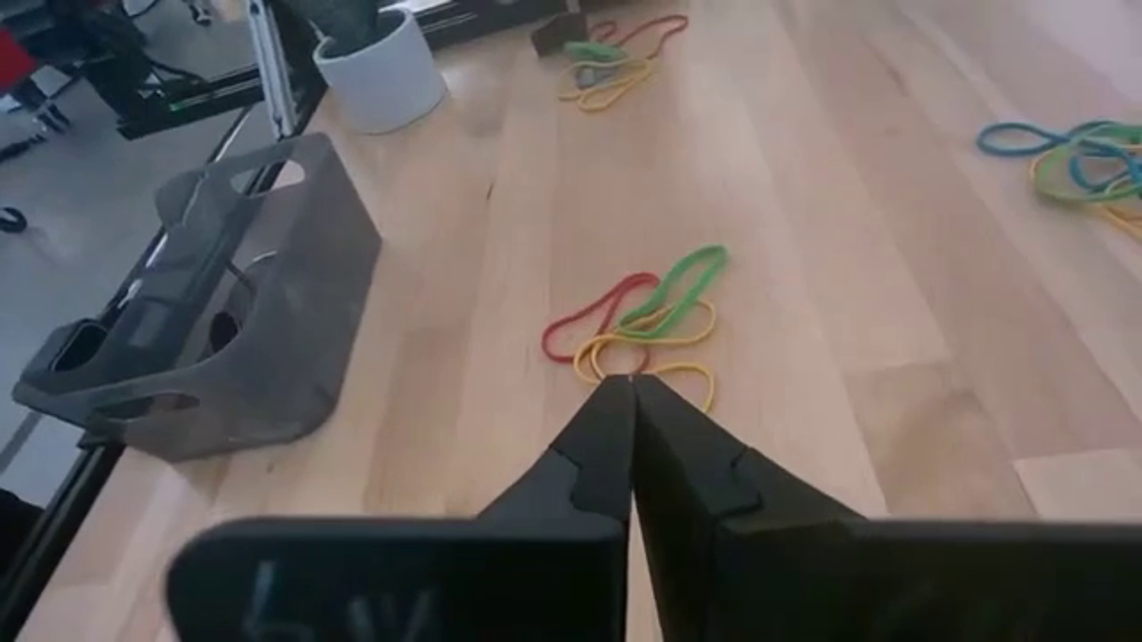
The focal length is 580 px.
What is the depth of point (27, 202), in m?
3.355
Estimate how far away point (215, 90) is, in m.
0.706
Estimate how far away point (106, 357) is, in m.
0.331
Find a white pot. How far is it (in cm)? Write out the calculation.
Pixel: (386, 81)
Opposite edges: (336, 96), (428, 50)
Span in the image = √((428 − 336)² + (96 − 50)²) = 103 px
Actual span ≈ 9.3 cm
Depth = focal length × actual span ÷ span in the image = 580 × 9.3 ÷ 103 = 52.4 cm
